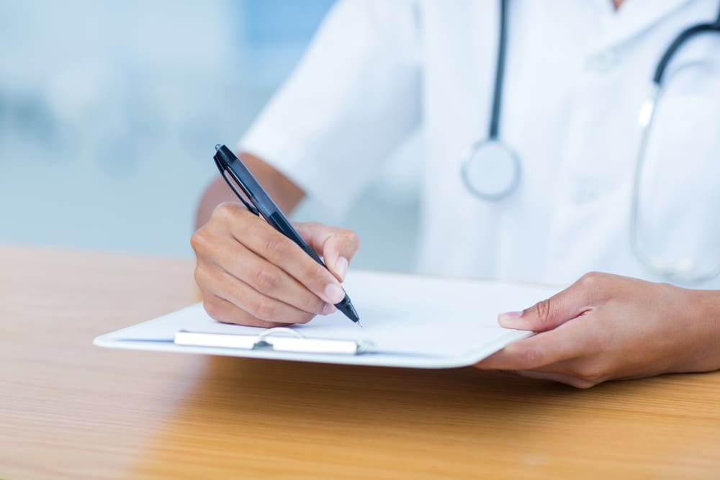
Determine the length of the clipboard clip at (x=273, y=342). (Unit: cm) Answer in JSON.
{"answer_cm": 9.7}
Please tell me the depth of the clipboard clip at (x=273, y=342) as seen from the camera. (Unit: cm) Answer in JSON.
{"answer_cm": 57.3}
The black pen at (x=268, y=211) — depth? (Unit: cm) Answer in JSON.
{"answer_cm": 65.2}
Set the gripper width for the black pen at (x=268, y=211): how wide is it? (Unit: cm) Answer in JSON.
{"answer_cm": 1.1}
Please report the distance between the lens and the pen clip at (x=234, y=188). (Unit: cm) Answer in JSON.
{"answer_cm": 66.0}
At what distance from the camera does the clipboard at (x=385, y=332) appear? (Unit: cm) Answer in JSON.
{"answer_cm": 62.3}
